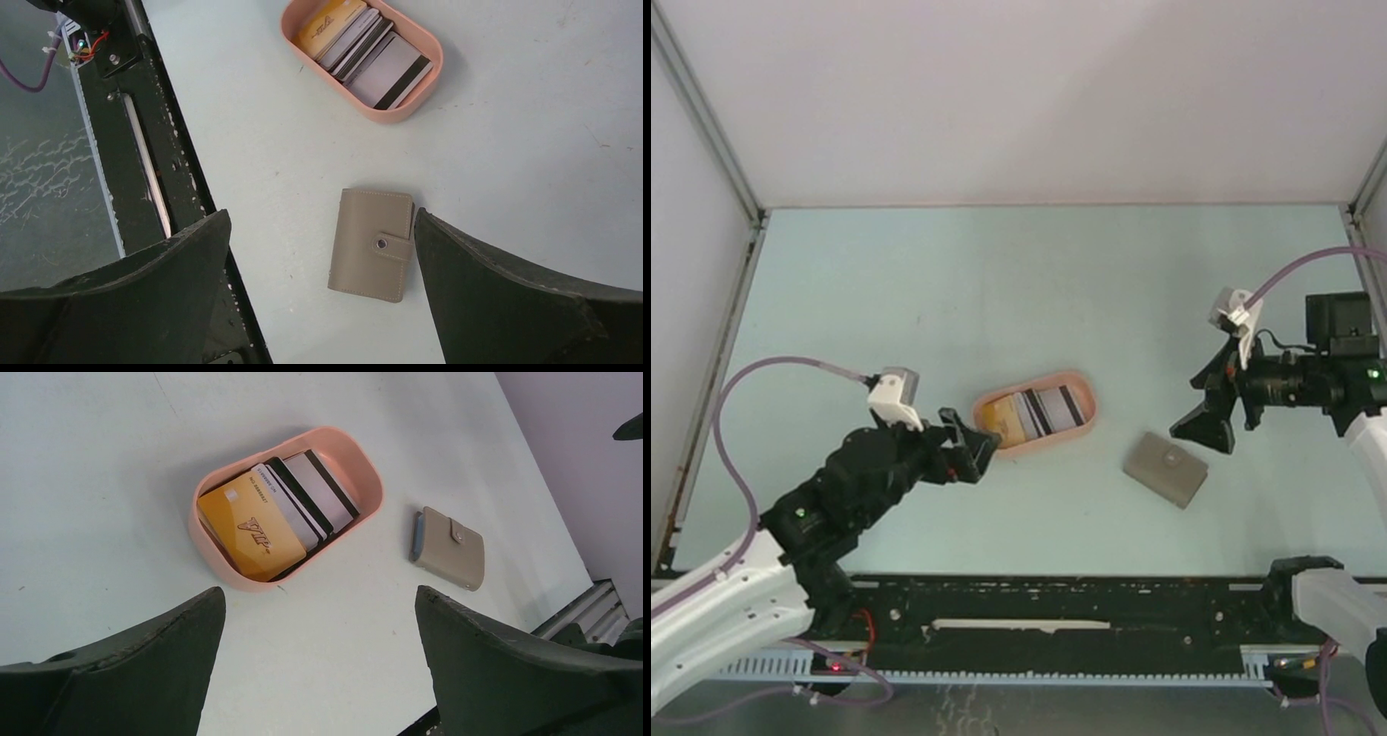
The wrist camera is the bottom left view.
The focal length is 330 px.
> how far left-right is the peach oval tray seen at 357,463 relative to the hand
right 38mm
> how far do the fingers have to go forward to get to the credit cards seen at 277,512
~122mm
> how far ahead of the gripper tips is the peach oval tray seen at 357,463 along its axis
~213mm
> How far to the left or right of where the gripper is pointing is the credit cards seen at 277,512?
left 37mm
